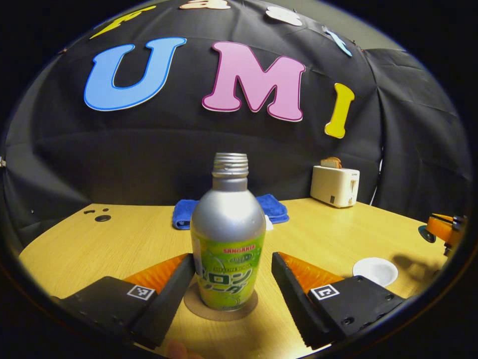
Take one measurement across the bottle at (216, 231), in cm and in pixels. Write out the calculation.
Actual span ≈ 5.6 cm
Edges: (190, 231), (265, 231)
Apparent span = 265 − 190 = 75 px
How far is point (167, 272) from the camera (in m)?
0.100
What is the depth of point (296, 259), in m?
0.122
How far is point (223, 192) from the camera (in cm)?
11.4
